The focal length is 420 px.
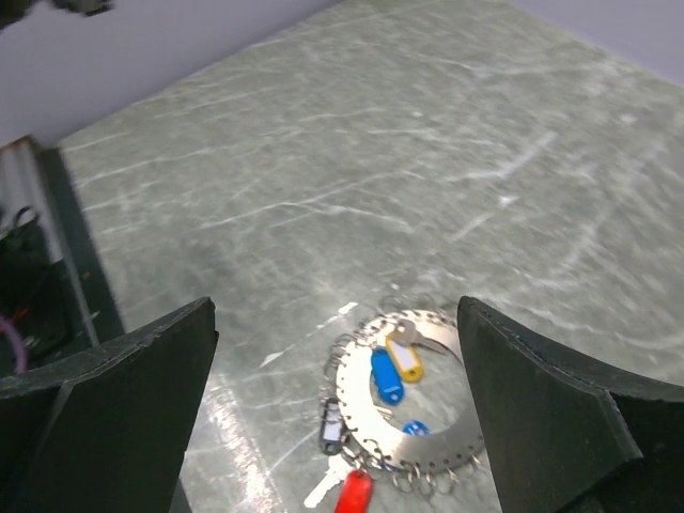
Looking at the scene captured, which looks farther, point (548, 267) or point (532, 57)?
point (532, 57)

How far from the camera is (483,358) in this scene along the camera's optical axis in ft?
0.397

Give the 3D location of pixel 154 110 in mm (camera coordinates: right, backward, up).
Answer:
(-302, -644, 222)

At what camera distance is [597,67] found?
1.832 ft

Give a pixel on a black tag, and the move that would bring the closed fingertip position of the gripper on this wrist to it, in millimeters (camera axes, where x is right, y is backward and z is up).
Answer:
(329,426), offset (-12, -210, -130)

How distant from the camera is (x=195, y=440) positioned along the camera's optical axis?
370 mm

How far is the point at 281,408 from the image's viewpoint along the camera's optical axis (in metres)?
0.375

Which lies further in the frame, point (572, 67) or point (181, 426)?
point (572, 67)

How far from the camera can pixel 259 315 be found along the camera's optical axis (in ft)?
1.405

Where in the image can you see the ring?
(356, 402)

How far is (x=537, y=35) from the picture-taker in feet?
2.010

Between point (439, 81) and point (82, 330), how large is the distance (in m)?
0.543

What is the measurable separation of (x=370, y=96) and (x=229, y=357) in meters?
0.397

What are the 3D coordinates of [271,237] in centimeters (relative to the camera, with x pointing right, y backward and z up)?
(-8.9, -48.0, 1.9)

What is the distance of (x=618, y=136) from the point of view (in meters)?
0.490

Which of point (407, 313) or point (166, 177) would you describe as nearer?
point (407, 313)

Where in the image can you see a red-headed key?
(353,495)

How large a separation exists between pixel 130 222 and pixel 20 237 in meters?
0.133

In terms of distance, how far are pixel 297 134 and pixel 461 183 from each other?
23.1 cm

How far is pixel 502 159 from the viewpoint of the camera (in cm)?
49.4
